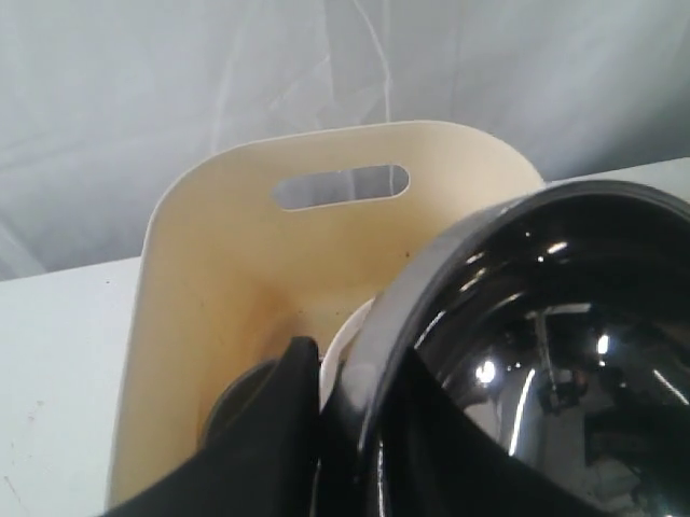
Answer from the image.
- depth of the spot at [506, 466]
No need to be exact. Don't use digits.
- Seven centimetres.
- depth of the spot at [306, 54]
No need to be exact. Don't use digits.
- Thirty-seven centimetres.
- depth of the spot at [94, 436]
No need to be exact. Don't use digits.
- Thirty-two centimetres.
